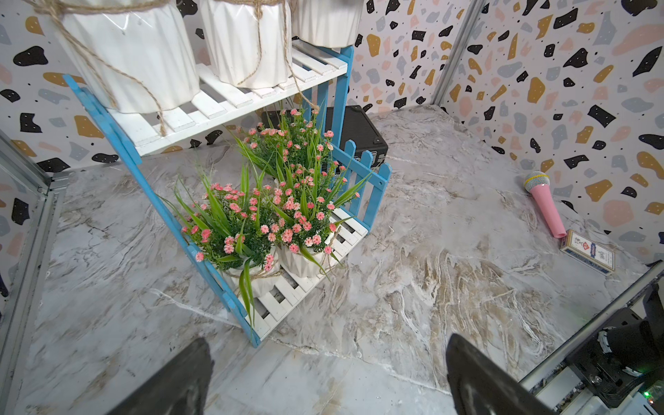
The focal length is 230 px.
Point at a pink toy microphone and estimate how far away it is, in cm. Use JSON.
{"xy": [536, 183], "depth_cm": 60.5}
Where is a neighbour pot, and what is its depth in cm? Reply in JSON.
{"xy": [326, 20], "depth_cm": 26.0}
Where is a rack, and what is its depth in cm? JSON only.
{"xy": [321, 65], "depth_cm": 31.1}
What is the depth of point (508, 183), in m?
0.648
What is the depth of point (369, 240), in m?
0.487
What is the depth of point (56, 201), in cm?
46.3
